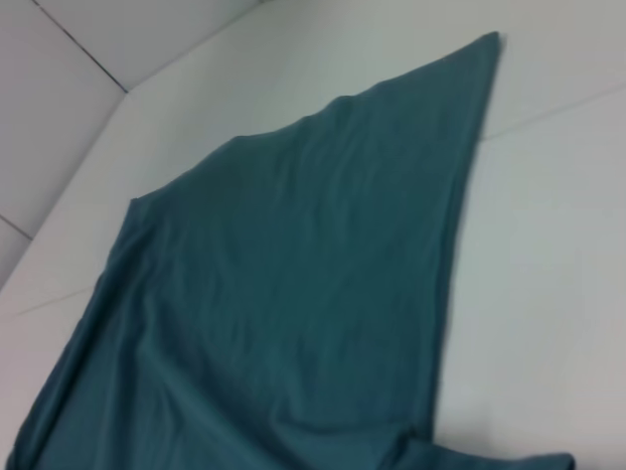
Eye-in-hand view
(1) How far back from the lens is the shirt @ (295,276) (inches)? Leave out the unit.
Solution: 19.9
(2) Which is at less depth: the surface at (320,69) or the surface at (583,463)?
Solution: surface at (583,463)
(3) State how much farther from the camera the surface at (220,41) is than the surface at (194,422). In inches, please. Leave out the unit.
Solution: 27.7
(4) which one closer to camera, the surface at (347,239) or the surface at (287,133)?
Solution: surface at (347,239)
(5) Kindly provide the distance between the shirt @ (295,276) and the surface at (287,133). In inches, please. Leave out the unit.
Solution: 9.6
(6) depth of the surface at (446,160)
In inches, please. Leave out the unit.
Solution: 19.0
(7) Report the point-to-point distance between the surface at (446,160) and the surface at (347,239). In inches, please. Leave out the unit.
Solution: 3.9
